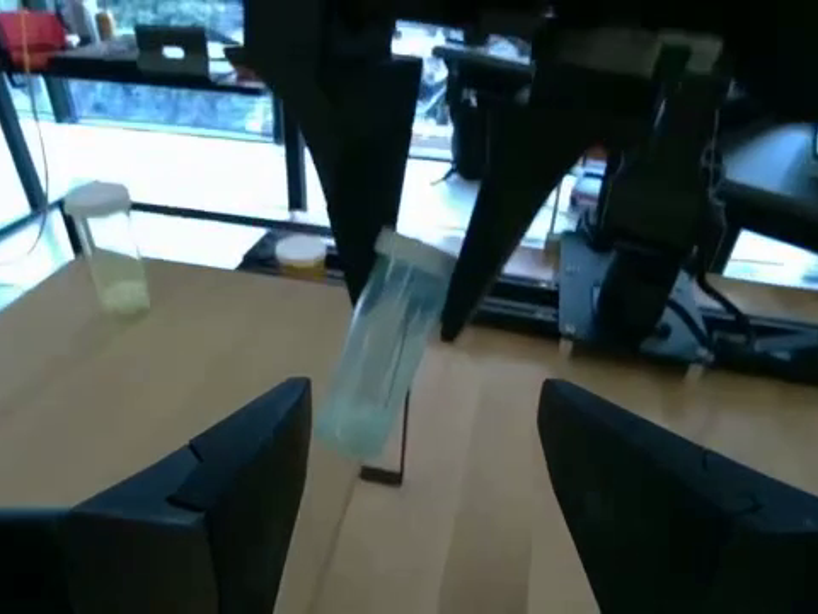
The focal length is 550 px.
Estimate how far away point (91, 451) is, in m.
0.200
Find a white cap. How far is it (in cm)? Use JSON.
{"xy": [97, 198], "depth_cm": 24.0}
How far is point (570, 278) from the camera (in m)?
0.546
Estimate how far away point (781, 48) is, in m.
0.090
